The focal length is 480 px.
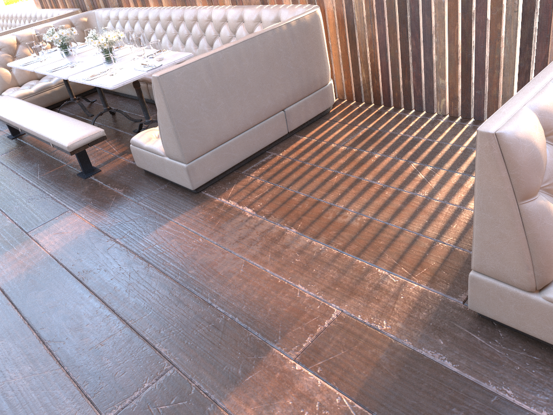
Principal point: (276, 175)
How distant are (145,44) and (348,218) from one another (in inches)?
91.4

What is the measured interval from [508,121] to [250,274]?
1.44m

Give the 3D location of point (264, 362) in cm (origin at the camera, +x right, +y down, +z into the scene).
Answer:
(-5, 76, 195)

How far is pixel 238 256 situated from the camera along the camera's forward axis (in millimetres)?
2593

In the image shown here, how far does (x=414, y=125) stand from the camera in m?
3.58

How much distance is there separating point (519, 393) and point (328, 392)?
25.9 inches

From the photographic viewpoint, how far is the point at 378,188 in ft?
9.58

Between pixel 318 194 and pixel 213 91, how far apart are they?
3.19 feet

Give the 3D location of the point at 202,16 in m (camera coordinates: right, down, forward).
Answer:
(-0.74, -1.59, 4.78)

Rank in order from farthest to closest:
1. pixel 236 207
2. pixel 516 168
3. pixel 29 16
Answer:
pixel 29 16
pixel 236 207
pixel 516 168

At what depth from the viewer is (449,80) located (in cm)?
347

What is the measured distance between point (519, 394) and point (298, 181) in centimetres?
183

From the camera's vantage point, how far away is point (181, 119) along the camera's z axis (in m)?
3.03

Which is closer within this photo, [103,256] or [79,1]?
[103,256]

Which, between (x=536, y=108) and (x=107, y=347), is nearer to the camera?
(x=536, y=108)

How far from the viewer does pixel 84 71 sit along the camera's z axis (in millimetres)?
4144

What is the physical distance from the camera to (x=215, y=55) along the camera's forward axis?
3108 millimetres

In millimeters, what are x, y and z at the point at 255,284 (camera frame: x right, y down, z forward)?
(-103, 542, 2373)

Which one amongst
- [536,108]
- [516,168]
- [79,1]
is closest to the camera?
[516,168]

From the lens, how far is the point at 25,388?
2.07 metres

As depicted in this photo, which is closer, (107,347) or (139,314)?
(107,347)

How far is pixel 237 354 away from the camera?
6.61ft

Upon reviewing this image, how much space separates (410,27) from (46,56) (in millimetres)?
3794
